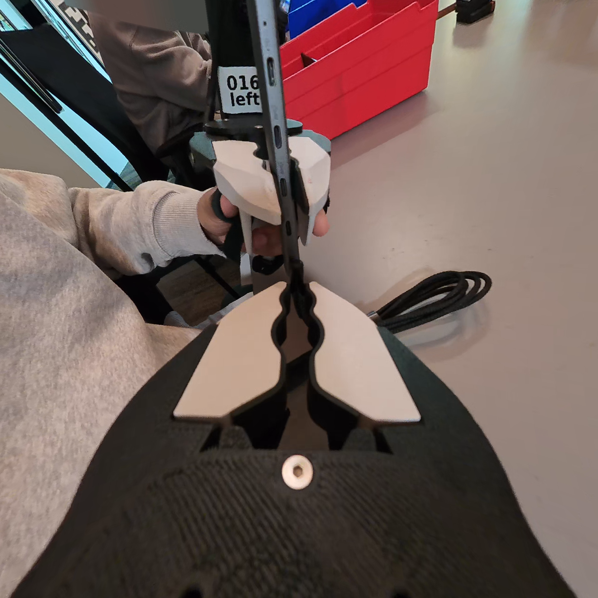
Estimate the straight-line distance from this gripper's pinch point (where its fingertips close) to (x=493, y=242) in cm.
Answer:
17.9

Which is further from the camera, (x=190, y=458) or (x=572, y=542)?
(x=572, y=542)

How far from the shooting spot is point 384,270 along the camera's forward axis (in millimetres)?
234

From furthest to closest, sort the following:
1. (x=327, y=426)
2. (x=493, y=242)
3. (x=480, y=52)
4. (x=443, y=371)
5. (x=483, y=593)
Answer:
(x=480, y=52)
(x=493, y=242)
(x=443, y=371)
(x=327, y=426)
(x=483, y=593)

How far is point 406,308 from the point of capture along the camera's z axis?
7.65 inches

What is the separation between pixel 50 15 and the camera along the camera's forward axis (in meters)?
3.314

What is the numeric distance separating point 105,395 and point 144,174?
3.549 ft

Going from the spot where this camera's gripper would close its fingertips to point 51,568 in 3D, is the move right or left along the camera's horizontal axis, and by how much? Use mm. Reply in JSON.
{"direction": "left", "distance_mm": 41}

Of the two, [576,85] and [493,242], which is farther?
[576,85]

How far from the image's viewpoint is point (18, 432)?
0.510 feet

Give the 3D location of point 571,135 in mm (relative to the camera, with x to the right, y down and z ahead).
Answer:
(261, -157, 240)

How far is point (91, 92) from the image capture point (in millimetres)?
911

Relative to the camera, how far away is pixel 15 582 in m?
0.109

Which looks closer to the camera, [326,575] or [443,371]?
[326,575]

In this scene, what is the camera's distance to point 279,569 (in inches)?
1.54

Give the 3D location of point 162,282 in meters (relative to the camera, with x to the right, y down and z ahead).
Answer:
(-0.924, -0.111, 1.702)

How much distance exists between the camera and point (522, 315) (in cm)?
17.2

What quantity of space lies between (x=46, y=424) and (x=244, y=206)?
194 mm

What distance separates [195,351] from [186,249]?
0.234 meters

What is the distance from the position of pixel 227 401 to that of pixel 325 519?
0.035 metres

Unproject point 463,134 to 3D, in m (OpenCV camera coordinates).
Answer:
(0.197, -0.198, 0.301)

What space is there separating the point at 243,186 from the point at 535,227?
0.769ft

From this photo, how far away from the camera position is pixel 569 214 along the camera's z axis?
0.653 ft

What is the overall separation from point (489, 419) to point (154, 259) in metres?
0.362

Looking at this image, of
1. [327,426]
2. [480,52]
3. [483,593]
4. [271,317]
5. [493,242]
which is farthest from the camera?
[480,52]

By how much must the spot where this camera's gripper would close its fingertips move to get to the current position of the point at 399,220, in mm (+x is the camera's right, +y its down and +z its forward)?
(105, -75, 116)

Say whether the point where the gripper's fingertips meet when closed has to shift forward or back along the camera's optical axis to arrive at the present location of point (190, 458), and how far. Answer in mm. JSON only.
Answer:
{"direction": "back", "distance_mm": 90}
